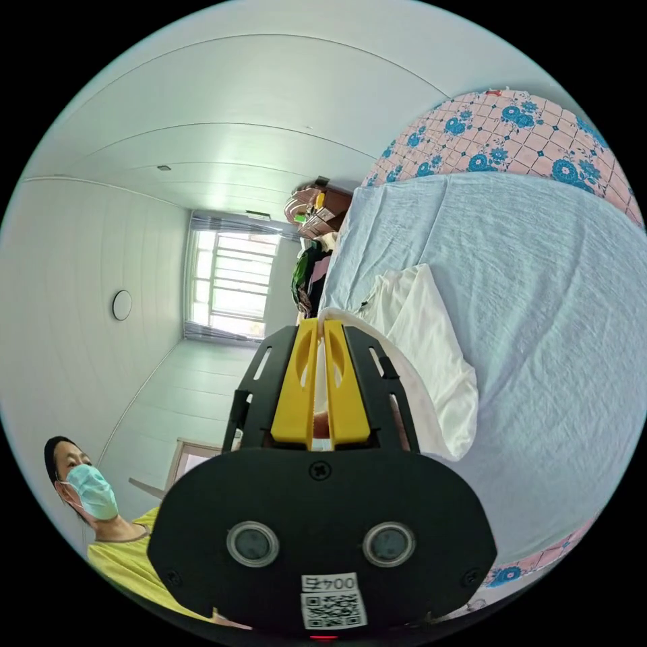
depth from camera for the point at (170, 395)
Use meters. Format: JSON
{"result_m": 2.6}
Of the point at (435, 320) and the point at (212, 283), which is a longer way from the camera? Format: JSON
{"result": "point at (212, 283)"}
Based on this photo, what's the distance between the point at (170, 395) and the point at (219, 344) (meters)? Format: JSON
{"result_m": 1.8}
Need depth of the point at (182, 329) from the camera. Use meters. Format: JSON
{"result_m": 3.9}
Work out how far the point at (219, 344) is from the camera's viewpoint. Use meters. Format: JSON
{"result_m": 4.2}
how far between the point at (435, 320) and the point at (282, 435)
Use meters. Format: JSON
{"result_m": 0.4}
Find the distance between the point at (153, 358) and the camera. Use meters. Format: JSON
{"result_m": 2.8}
